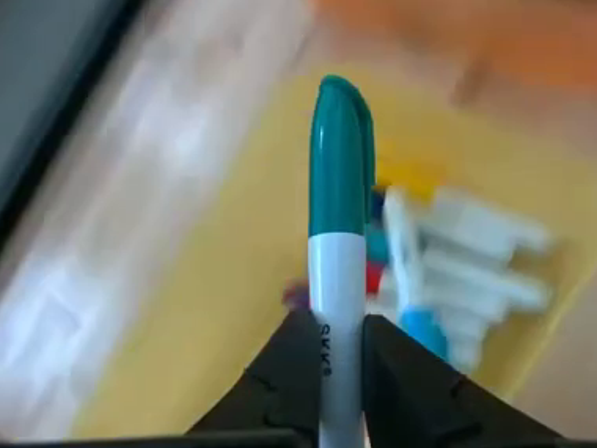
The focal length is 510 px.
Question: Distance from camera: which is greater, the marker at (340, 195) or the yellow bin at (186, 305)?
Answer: the yellow bin

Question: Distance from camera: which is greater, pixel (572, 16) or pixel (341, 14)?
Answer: pixel (341, 14)

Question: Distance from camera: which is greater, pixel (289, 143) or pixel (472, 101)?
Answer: pixel (289, 143)

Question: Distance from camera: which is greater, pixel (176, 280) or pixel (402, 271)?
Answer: pixel (176, 280)

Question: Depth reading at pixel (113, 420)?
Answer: 26.7 cm

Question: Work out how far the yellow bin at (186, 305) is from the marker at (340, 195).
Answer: 18.2 cm

